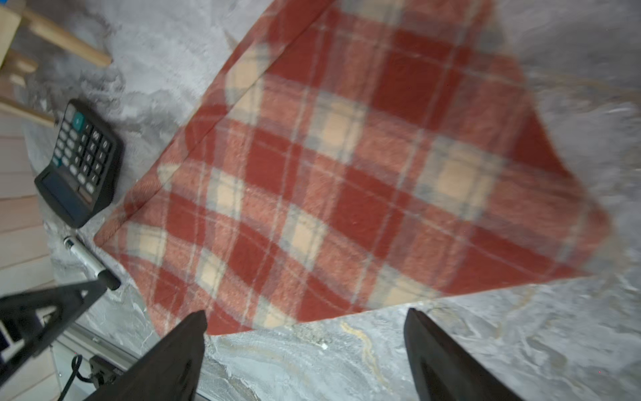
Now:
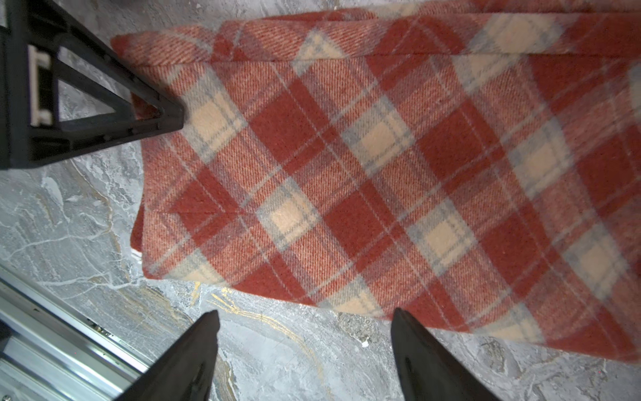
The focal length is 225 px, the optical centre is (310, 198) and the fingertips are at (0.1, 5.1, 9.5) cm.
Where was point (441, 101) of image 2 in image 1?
[242, 144]
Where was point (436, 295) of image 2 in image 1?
[315, 288]
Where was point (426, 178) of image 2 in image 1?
[269, 199]
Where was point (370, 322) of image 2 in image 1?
[316, 326]
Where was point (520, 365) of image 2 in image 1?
[488, 320]
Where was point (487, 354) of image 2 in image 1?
[439, 320]
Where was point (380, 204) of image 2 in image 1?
[256, 234]
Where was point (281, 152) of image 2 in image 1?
[189, 236]
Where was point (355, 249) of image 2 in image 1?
[251, 277]
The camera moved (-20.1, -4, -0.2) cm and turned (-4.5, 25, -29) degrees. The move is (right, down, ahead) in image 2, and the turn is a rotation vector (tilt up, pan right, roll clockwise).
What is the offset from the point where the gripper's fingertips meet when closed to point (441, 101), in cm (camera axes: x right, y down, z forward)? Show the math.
Same point in image 1: (242, 144)
Lens distortion: small
With the camera's turn undone = (242, 144) rotated by (4.5, -25, 29) degrees = (165, 47)
Parallax in x = 165 - 441 = -276 px
Pixels from centre = 165 - 310 = -145 px
Depth = (focal length · move right - pixels from centre · move ahead) / parallax = (225 · (-20.1) - (-145) · (-0.2)) / (-276) = (-4522.5 - 29) / (-276) = -4551.5 / (-276) = 16.5 cm
Right of the camera ≈ 9.7 cm
Down from the camera ≈ -6.7 cm
Offset = (right, down, depth) - fingertips = (9.7, -6.7, 16.5) - (0.1, 5.1, 9.5) = (9.6, -11.8, 7.0) cm
Is that point where the fingertips would close? no
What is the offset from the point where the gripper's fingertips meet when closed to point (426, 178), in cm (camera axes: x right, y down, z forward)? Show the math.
Same point in image 1: (269, 199)
Lens distortion: small
With the camera's turn undone = (269, 199) rotated by (4.5, -25, 29) degrees = (166, 128)
Parallax in x = 166 - 426 = -260 px
Pixels from centre = 166 - 310 = -144 px
Depth = (focal length · move right - pixels from centre · move ahead) / parallax = (225 · (-20.1) - (-144) · (-0.2)) / (-260) = (-4522.5 - 28.8) / (-260) = -4551.3 / (-260) = 17.5 cm
Right of the camera = (x - centre x) · depth / focal length = (426 - 310) · 17.5 / 225 = 9.0 cm
Down from the camera = (y - centre y) · depth / focal length = (178 - 198) · 17.5 / 225 = -1.6 cm
Offset = (right, down, depth) - fingertips = (9.0, -1.6, 17.5) - (0.1, 5.1, 9.5) = (8.9, -6.7, 8.0) cm
Is that point where the fingertips would close? no
